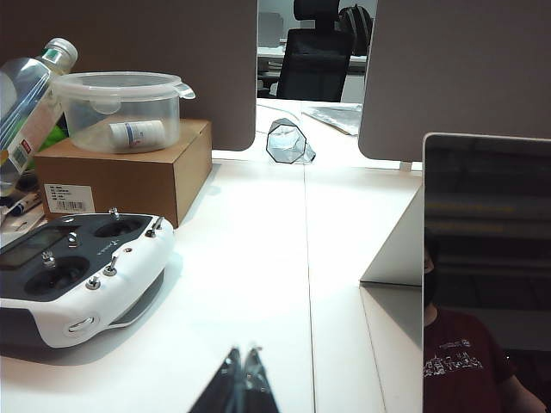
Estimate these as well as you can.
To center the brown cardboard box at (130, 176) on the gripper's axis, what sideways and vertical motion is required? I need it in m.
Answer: 0.187 to the left, then 0.088 down
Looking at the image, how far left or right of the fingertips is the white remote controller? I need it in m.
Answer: 0.162 to the left
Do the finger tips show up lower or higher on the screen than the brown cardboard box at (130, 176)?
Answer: lower
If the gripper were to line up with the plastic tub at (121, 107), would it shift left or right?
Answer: left
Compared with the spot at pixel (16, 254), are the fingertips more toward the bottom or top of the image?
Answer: bottom
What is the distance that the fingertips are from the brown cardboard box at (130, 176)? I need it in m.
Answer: 0.404
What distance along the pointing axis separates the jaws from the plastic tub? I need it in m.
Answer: 0.376
